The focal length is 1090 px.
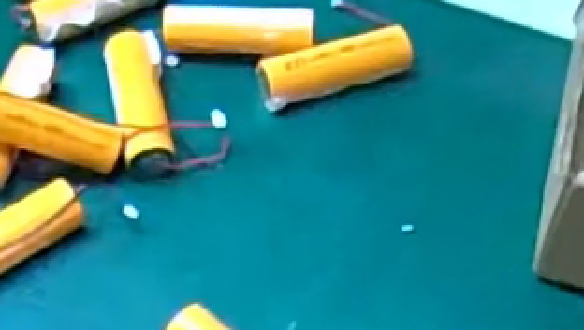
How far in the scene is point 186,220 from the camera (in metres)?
0.476

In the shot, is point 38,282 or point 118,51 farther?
point 118,51

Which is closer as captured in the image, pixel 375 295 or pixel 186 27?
pixel 375 295

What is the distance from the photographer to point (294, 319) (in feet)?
1.460

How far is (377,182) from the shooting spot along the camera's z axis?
1.594 feet

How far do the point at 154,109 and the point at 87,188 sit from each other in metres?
0.047

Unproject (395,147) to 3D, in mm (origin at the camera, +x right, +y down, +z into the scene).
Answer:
(48, -8, 498)

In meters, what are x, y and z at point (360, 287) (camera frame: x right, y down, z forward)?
(0.029, 0.051, 0.456)

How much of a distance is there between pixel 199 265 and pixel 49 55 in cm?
12.3

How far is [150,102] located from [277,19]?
7.3cm

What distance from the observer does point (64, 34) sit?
0.524m

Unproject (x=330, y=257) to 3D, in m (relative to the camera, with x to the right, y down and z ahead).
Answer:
(0.016, 0.040, 0.464)

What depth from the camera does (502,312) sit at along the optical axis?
45.0cm

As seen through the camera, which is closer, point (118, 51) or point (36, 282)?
point (36, 282)

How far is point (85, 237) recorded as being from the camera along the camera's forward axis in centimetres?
46.9

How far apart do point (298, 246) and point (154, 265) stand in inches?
2.44

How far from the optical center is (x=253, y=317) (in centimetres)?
44.8

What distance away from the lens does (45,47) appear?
50.2 centimetres

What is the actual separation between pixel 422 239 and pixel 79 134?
0.154 m

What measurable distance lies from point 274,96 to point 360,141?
0.045 meters

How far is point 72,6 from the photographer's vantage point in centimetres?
52.8
